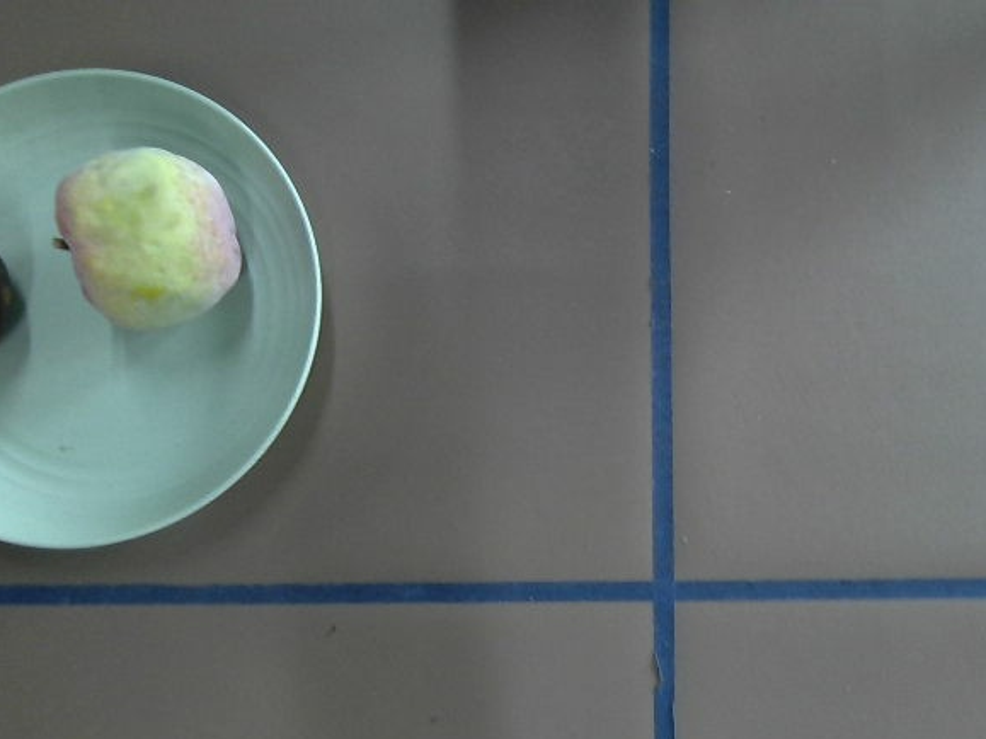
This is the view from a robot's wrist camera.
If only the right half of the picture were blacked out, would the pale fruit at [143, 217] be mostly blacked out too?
no
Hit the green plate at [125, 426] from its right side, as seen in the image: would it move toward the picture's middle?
no
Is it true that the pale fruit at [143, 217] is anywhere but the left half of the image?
no
